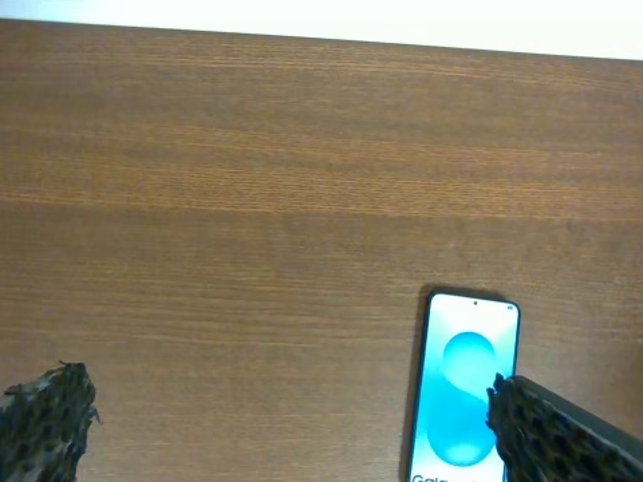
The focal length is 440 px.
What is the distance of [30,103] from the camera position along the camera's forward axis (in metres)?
0.332

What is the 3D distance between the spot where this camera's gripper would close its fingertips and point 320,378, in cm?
25.6

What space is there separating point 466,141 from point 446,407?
0.721 feet

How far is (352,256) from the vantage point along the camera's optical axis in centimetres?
35.4

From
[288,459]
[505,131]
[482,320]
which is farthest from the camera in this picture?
[505,131]

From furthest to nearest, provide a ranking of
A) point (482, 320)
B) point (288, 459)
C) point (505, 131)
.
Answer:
1. point (505, 131)
2. point (482, 320)
3. point (288, 459)

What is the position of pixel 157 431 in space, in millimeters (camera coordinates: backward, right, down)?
(-320, -124, 144)

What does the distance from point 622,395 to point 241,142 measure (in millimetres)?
379

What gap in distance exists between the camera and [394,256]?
1.177ft

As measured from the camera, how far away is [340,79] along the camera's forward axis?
0.368 m

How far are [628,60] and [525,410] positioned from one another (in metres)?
0.443

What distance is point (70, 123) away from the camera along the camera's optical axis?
33.4 cm

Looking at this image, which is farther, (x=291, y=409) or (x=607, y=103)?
(x=607, y=103)

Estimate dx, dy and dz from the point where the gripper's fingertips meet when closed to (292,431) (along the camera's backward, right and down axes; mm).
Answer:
(-238, -17, 113)

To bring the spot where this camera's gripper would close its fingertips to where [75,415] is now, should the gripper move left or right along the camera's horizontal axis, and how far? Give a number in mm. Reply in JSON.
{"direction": "left", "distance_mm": 45}

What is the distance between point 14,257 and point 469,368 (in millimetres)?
364

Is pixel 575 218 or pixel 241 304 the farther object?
pixel 575 218

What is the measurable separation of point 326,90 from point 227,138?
9.3 centimetres

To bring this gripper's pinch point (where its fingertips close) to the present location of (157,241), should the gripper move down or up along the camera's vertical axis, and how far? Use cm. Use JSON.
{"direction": "up", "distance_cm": 3.3}

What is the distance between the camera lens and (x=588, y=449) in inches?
2.79

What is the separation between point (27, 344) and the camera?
1.028 feet

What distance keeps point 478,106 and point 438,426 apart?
0.268m

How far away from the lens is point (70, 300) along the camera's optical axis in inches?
12.64

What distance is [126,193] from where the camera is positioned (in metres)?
0.335

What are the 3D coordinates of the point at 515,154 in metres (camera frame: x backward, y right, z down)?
(-0.383, 0.166, -0.075)

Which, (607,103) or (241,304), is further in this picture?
(607,103)

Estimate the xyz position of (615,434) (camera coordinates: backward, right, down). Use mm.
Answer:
(-70, 46, 30)
